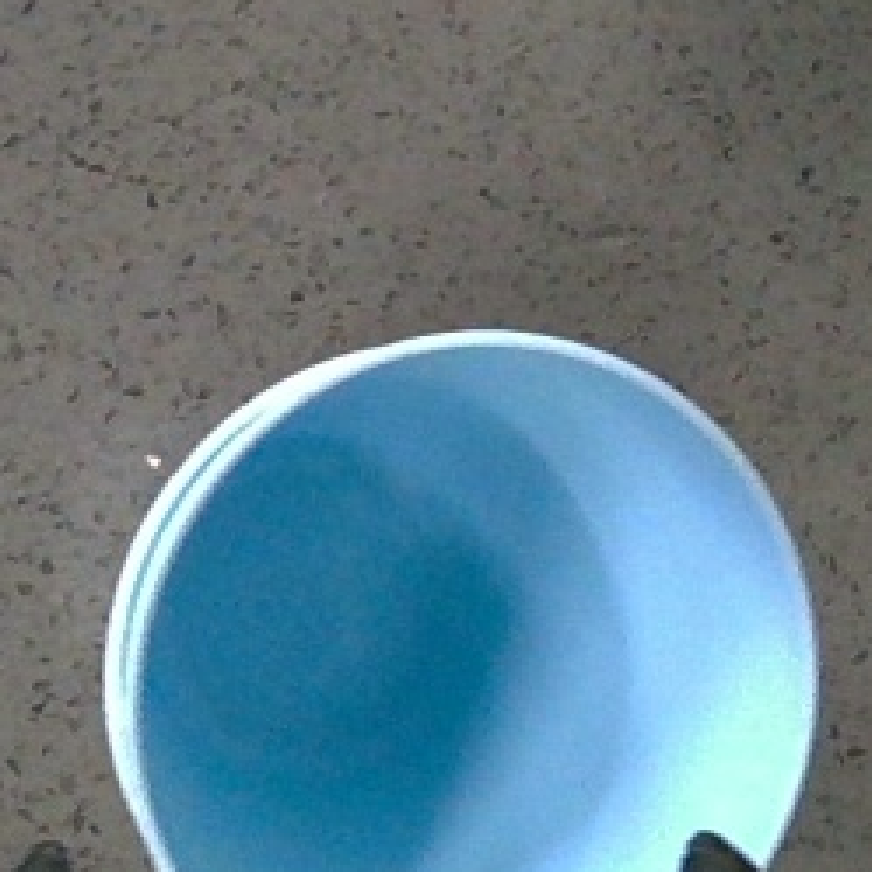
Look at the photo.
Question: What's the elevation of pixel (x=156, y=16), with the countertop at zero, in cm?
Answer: roughly 0.0 centimetres

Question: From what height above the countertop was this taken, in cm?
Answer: roughly 23.3 centimetres

